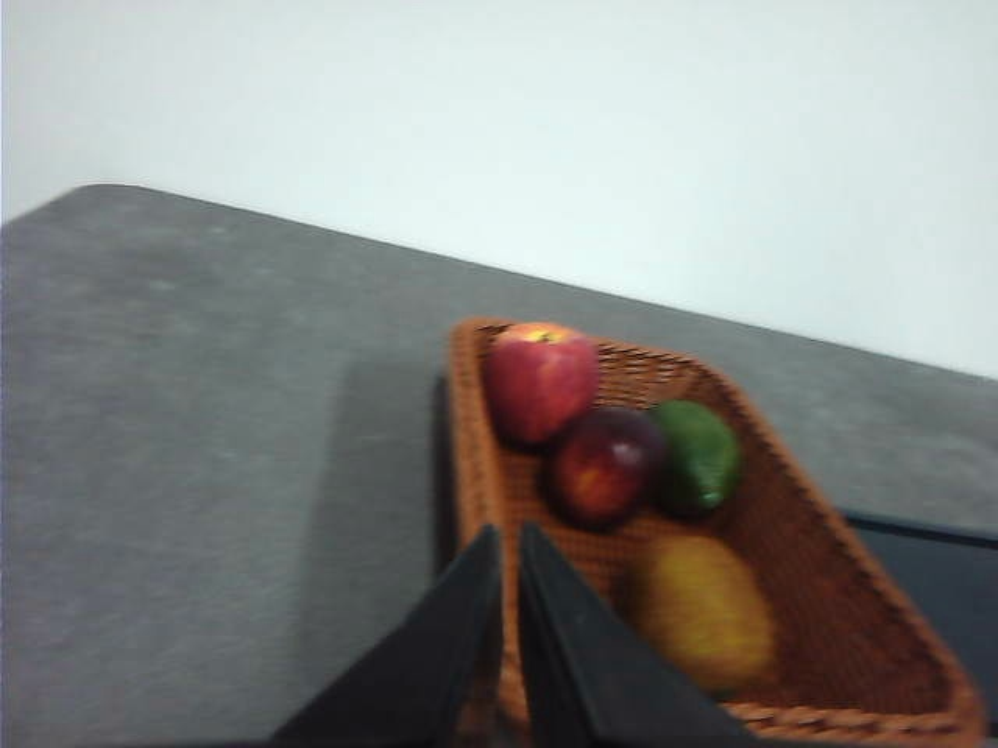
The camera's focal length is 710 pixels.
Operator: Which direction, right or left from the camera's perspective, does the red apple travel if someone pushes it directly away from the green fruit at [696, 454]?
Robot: Left.
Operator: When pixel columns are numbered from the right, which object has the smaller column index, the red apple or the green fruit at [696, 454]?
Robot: The green fruit.
